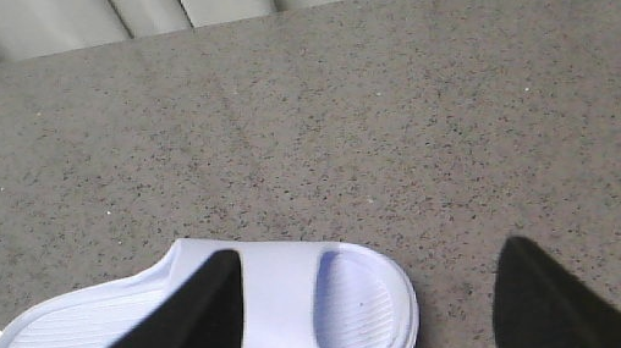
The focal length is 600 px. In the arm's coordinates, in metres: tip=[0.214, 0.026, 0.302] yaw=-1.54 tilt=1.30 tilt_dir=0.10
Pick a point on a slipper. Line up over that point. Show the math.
Slipper: at (330, 331)
Where the gripper would land: below the image
Error right in the image: about -0.063 m
Error up in the image: about 0.106 m
Image right, in the arm's axes = (cos(yaw), sin(yaw)) = (cos(-1.54), sin(-1.54)) = (0.031, -1.000)
Image up, in the arm's axes = (-sin(yaw), cos(yaw)) = (1.000, 0.031)
Move = error right * image right + error up * image up = -0.063 * (0.031, -1.000) + 0.106 * (1.000, 0.031) = (0.104, 0.066) m
Target = tip + move = (0.214, 0.026) + (0.104, 0.066) = (0.318, 0.092) m
Length of the move = sqrt(0.104^2 + 0.066^2) = 0.123 m
Lined up already (within 0.02 m)? 0.123 >= 0.02, so no
